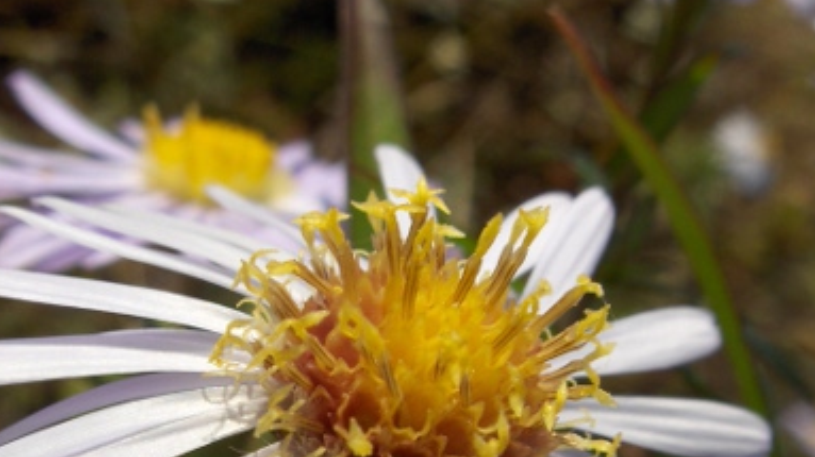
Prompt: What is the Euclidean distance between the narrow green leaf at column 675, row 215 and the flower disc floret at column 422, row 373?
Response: 0.019 m

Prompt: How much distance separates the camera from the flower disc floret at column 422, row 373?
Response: 0.060 m

